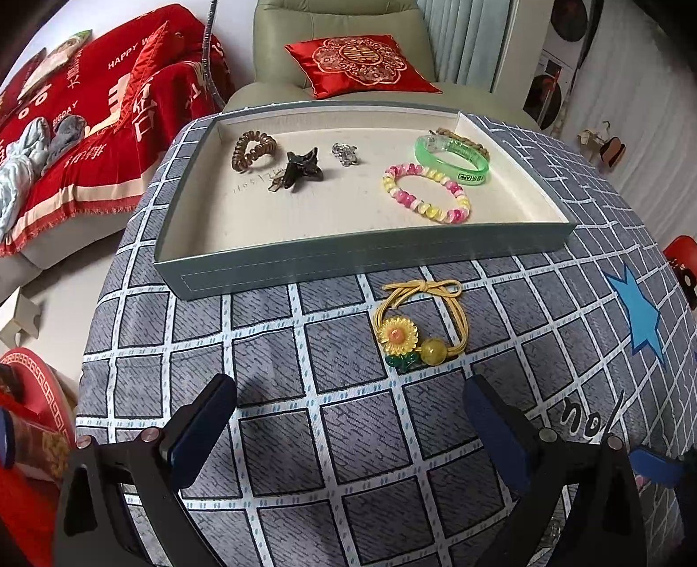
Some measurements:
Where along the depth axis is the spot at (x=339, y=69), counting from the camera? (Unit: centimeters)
64.7
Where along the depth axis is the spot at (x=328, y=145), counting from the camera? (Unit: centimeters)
24.4
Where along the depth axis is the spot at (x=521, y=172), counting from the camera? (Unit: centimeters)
21.2
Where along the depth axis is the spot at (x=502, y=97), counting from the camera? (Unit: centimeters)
92.8
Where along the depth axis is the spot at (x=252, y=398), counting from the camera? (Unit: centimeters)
11.4
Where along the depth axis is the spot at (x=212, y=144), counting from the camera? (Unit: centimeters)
22.0
